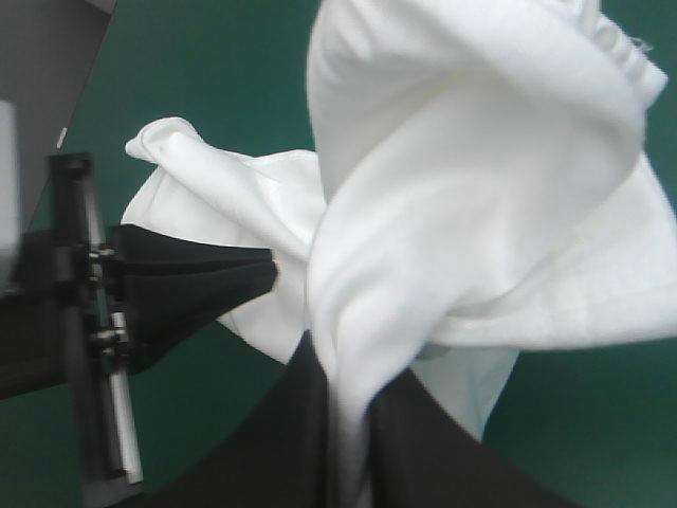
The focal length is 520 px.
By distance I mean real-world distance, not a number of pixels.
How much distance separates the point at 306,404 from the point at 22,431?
0.628 meters

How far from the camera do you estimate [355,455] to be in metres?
0.093

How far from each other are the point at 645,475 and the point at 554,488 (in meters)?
0.040

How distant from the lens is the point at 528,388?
0.264 metres

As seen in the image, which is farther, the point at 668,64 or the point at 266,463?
the point at 668,64

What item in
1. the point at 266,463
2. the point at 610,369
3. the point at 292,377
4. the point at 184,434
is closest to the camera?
the point at 266,463

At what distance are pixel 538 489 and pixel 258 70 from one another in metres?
0.446

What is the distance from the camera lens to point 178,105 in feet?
1.744

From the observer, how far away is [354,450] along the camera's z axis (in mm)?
93

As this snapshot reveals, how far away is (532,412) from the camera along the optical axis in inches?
10.25

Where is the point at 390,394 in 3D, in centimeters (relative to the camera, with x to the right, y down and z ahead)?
(0.9, 2.8, 8.9)

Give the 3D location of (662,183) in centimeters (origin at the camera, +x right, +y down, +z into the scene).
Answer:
(15.3, -2.2, 24.9)

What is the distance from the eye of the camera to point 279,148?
0.422 metres

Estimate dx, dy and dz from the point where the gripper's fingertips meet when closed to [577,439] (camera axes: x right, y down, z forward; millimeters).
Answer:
(111, 66, 124)

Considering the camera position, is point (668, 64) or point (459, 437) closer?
point (459, 437)

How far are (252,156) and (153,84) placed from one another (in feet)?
0.677

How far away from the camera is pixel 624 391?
0.784 feet

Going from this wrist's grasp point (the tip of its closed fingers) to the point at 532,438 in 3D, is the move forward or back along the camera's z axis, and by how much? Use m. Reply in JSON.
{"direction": "forward", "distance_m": 0.135}

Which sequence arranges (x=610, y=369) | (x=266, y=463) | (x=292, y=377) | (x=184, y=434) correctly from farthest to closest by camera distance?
(x=184, y=434) > (x=610, y=369) > (x=292, y=377) > (x=266, y=463)

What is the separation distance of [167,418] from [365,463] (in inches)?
15.02

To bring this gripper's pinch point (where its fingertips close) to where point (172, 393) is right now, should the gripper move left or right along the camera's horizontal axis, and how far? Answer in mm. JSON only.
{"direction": "left", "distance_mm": 137}

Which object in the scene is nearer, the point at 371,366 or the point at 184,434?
the point at 371,366

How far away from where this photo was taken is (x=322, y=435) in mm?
82

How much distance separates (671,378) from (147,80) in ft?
1.811

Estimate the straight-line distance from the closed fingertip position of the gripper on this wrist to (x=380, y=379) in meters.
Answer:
0.030

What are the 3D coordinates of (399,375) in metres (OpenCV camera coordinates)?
(0.011, 0.026, 0.095)

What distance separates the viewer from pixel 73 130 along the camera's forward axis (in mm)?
672
